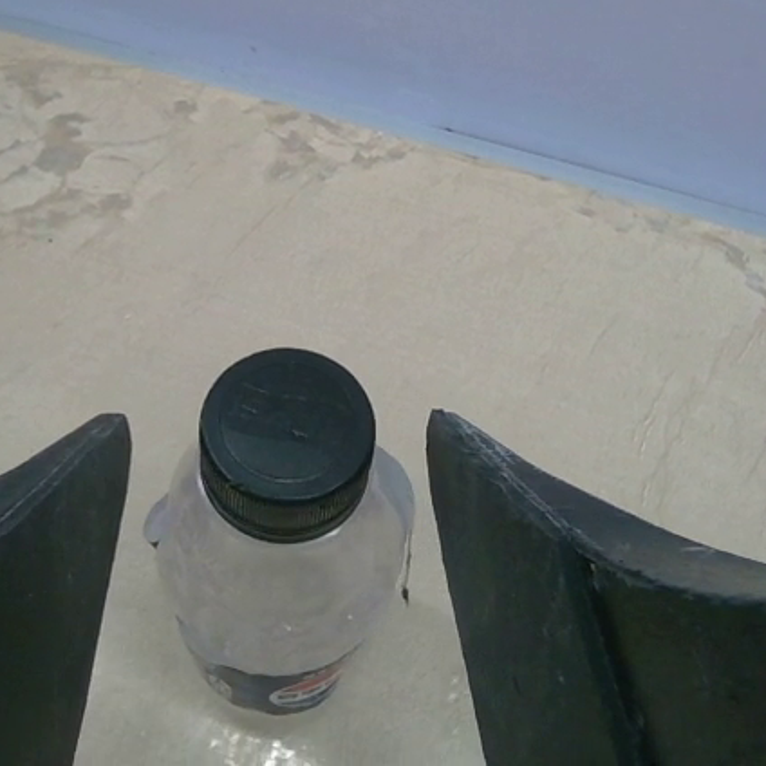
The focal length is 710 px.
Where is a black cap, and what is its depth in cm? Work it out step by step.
Pixel: (286, 421)
Endpoints: (288, 349), (288, 541)
Size in pixels = 541 - 349 = 192 px
Actual size ~ 3.3 cm
Distance from the camera = focal length * actual size / size in pixels = 710 * 3.3 / 192 = 12.2 cm
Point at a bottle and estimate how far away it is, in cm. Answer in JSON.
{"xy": [277, 532], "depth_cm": 12.1}
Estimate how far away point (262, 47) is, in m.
0.414
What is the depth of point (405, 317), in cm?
32.1
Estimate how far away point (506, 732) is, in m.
0.099
